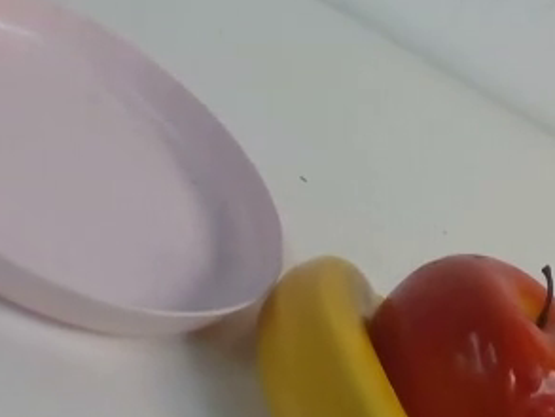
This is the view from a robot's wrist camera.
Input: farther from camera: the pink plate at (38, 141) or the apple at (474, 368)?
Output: The more distant is the pink plate.
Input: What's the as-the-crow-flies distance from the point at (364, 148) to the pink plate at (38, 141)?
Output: Around 22.7 centimetres, point to point.
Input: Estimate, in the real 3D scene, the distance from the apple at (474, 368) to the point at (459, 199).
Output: 27.5 centimetres
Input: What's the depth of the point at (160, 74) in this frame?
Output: I'd estimate 49.1 centimetres.
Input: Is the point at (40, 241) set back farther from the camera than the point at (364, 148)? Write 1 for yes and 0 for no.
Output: 0
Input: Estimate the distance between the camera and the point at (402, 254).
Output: I'd estimate 52.6 centimetres.
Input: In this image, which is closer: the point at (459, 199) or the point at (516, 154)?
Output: The point at (459, 199) is closer.
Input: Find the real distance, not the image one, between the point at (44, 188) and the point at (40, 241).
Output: 3.1 centimetres
